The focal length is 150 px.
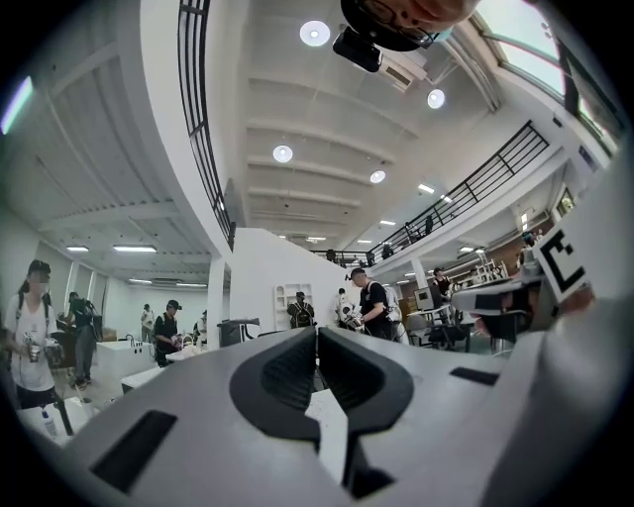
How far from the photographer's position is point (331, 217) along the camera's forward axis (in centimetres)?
891.3

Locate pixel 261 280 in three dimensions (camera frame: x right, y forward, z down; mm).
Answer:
(-1510, 3948, 781)

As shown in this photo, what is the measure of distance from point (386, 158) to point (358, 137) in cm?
157.8

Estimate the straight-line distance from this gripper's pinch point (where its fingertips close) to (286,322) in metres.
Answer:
4.022

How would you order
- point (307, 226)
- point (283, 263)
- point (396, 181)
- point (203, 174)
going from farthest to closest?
point (307, 226) > point (396, 181) > point (283, 263) > point (203, 174)

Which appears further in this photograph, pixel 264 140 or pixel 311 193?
pixel 311 193

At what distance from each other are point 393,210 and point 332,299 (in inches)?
233.63

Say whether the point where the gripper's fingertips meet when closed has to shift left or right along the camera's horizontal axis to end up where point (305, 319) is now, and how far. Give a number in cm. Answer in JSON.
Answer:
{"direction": "left", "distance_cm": 24.1}

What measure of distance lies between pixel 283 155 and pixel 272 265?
318.5cm

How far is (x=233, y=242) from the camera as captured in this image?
164.87 inches

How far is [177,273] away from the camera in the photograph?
14.052ft

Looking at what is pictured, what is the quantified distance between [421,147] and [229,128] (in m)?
6.526

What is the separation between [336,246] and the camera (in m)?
11.231

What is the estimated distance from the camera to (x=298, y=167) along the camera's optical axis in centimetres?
556.3

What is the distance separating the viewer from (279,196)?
22.550 ft

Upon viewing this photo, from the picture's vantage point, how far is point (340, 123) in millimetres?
4061

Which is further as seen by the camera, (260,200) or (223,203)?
(260,200)

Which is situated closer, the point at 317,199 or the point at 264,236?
the point at 264,236

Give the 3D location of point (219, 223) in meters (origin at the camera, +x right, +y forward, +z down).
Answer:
(-2.326, 3.219, -0.707)

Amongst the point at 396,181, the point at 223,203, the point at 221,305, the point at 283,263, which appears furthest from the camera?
the point at 396,181

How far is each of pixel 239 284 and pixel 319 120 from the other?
18.540 feet

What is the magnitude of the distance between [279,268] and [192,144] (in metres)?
3.483

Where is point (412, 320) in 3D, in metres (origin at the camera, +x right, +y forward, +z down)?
(1.810, 2.375, 1.273)

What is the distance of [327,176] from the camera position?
6.359 metres

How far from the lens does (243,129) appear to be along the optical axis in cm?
356.4

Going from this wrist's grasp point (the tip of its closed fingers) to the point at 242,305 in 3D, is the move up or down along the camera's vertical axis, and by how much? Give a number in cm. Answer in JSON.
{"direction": "down", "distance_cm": 133.8}

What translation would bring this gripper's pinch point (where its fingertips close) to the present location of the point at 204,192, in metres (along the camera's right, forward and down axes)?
(-1.705, 1.776, -0.970)
